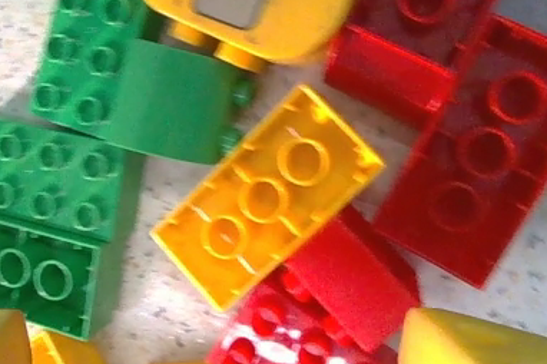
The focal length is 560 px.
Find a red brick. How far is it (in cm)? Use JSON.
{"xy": [311, 347], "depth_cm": 15.7}
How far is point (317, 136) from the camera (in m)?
0.156
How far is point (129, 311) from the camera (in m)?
0.197
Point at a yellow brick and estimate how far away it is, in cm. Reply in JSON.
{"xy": [268, 197], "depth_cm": 16.1}
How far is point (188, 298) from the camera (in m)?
0.190
